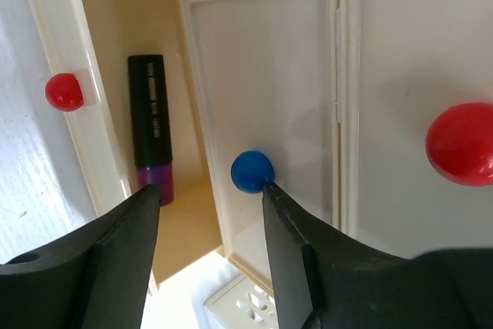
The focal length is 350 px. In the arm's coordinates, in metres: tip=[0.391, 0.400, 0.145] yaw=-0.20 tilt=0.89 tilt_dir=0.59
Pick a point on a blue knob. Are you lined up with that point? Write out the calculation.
Blue knob: pixel (251, 168)
Going straight down, the gripper lands at: (107, 140)
Gap right in the image ≈ 0.016 m
Gap up in the image ≈ 0.008 m (measured in the arm's xy plane; from this camera angle, the point appears below the landing spot)
Image right, in the arm's axes = (cos(yaw), sin(yaw)) = (cos(-0.20), sin(-0.20)) = (0.980, -0.199)
Image up, in the arm's axes = (-sin(yaw), cos(yaw)) = (0.199, 0.980)
Move = gap right × image right + gap up × image up = 0.016 × (0.980, -0.199) + 0.008 × (0.199, 0.980) = (0.017, 0.005) m
Target = tip + move = (0.391, 0.400) + (0.017, 0.005) = (0.408, 0.405) m
Length of the move = √(0.017² + 0.005²) = 0.018 m
Lined up (within 0.02 m)? 0.018 < 0.02, so yes
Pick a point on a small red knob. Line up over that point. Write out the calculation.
Small red knob: pixel (63, 93)
Going straight down, the gripper lands at: (107, 140)
Gap right in the image ≈ -0.034 m
Gap up in the image ≈ 0.039 m
Image right, in the arm's axes = (cos(yaw), sin(yaw)) = (cos(-0.20), sin(-0.20)) = (0.980, -0.199)
Image up, in the arm's axes = (-sin(yaw), cos(yaw)) = (0.199, 0.980)
Move = gap right × image right + gap up × image up = -0.034 × (0.980, -0.199) + 0.039 × (0.199, 0.980) = (-0.026, 0.045) m
Target = tip + move = (0.391, 0.400) + (-0.026, 0.045) = (0.365, 0.445) m
Length of the move = √((-0.026)² + 0.045²) = 0.052 m
Lined up before the move (within 0.02 m)? 0.052 ≥ 0.02, so no
